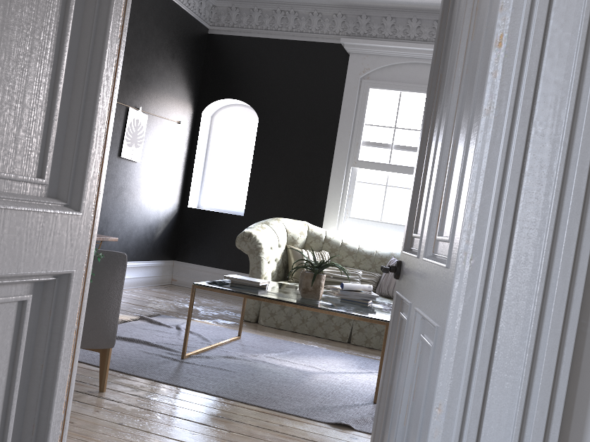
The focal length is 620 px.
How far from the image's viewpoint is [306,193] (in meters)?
8.12

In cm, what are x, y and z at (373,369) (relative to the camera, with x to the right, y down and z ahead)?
(66, 123, 513)

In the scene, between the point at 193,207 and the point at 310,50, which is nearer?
the point at 310,50

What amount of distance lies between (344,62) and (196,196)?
2729mm

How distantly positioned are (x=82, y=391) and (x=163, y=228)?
4876 millimetres

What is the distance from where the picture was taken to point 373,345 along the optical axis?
606 cm

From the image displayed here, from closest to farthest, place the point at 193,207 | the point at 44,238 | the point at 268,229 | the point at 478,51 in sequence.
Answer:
the point at 44,238
the point at 478,51
the point at 268,229
the point at 193,207

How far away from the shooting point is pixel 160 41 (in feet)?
24.7

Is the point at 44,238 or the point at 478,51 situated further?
the point at 478,51

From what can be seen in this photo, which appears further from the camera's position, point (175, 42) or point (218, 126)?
point (218, 126)

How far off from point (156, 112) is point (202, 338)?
344cm

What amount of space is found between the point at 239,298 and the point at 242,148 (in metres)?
2.12

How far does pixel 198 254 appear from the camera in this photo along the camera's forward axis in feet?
28.0

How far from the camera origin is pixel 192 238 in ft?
28.1

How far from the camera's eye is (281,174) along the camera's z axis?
823 centimetres

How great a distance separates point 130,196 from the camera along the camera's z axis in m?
7.40

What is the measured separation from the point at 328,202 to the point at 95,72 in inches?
245

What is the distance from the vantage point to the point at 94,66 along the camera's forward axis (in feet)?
5.71

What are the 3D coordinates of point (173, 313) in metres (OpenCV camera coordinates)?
(-1.23, 0.94, 6.37)

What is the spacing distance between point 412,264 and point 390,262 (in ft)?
15.6

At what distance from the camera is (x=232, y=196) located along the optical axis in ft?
28.8

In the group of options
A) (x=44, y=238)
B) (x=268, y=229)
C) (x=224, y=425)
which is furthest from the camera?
(x=268, y=229)

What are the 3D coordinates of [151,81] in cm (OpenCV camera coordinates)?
(-169, -164, 748)
